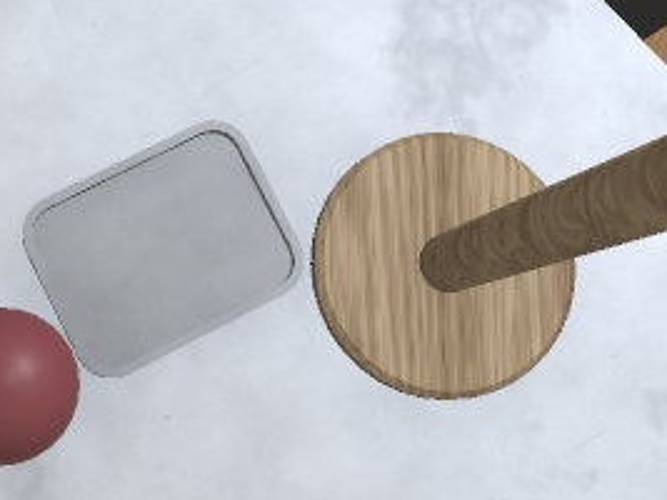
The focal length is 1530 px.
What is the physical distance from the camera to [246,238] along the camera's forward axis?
606 mm

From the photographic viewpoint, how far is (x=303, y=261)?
60.2 centimetres

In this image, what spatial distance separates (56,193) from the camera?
1.922ft

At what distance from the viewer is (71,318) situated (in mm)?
589

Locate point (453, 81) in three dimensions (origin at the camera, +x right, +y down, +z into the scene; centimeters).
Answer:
(4.9, -6.9, 63.3)

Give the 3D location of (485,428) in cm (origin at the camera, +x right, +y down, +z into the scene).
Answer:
(5.9, 7.0, 62.0)

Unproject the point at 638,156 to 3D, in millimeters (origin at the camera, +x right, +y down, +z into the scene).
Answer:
(77, -24, 398)

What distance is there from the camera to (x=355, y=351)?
0.600m

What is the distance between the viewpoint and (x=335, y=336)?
1.977ft

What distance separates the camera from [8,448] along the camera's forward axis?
1.764 ft

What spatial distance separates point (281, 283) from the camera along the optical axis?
0.607 metres

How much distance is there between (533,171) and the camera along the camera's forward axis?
635 mm
